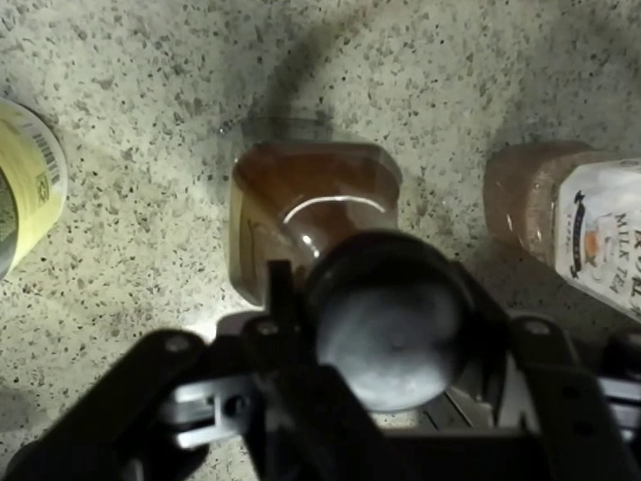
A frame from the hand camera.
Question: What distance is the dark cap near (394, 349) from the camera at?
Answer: About 13.9 centimeters.

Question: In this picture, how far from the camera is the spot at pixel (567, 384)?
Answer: About 10.5 centimeters.

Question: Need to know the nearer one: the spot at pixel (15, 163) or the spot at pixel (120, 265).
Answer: The spot at pixel (15, 163).

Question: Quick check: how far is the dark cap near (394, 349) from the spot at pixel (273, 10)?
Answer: About 23.2 centimeters.

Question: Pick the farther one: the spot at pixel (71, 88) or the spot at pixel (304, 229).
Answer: The spot at pixel (71, 88).

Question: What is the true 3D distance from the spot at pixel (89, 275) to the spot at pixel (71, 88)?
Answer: About 10.3 centimeters.

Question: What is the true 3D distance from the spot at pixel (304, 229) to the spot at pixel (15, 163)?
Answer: About 12.8 centimeters.

